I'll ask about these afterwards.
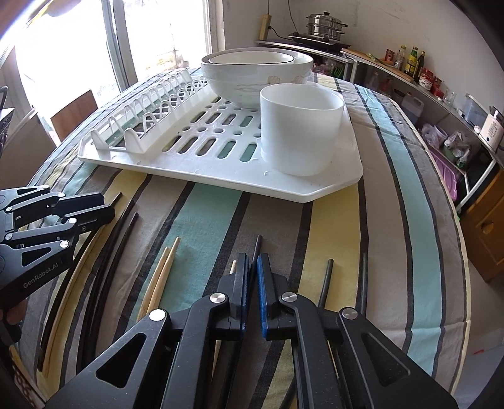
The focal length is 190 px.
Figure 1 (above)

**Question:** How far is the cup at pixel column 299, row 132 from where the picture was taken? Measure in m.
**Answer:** ~0.125m

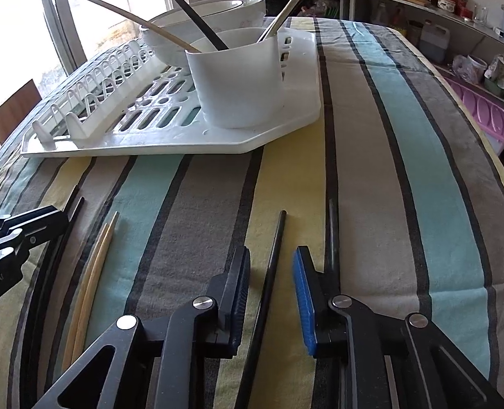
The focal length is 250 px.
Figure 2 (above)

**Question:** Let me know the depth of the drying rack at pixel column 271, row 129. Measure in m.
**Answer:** ~0.159m

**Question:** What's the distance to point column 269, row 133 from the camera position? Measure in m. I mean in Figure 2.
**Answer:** ~0.159m

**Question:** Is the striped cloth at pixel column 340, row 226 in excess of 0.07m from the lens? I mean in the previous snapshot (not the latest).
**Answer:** Yep

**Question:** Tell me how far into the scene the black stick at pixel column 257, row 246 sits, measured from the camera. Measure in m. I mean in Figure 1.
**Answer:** ~0.135m

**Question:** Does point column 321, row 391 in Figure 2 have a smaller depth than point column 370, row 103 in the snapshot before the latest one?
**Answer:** Yep

